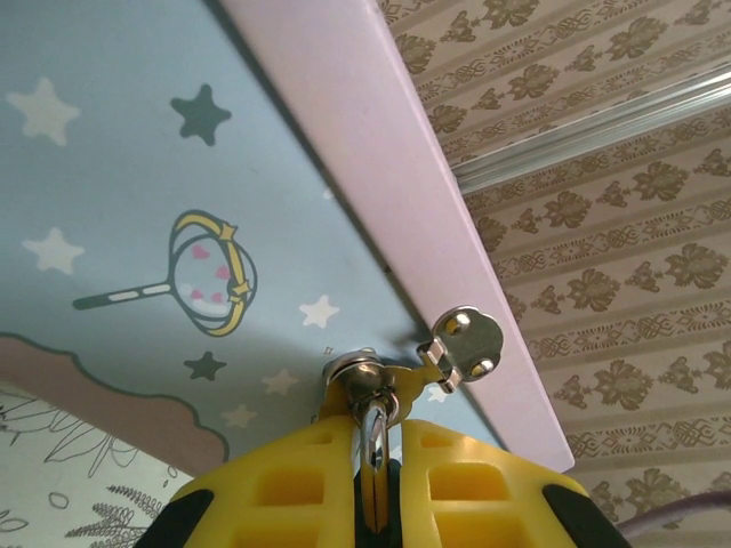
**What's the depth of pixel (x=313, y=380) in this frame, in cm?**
9.4cm

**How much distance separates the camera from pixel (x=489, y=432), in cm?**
12.6cm

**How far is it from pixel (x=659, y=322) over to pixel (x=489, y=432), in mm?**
612mm

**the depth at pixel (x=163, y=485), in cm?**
13.8cm

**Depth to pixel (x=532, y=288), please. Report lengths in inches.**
28.0in

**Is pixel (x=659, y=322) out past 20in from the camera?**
yep

